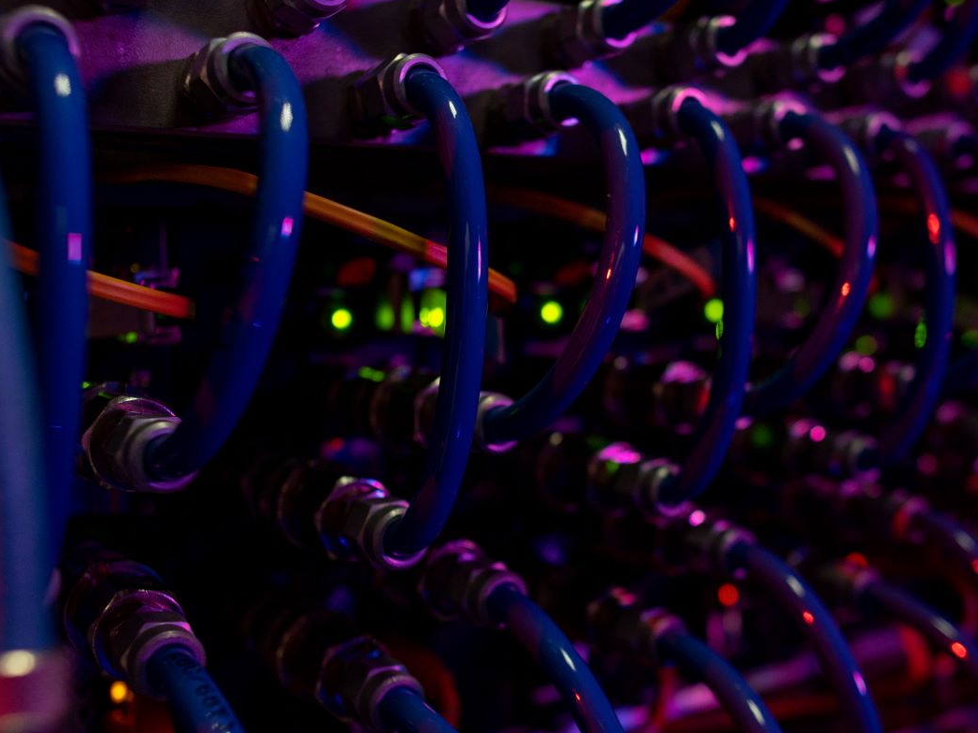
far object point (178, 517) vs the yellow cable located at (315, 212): Point (178, 517)
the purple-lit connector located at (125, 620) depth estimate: 8.4 inches
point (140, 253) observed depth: 9.9 inches
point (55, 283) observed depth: 6.7 inches
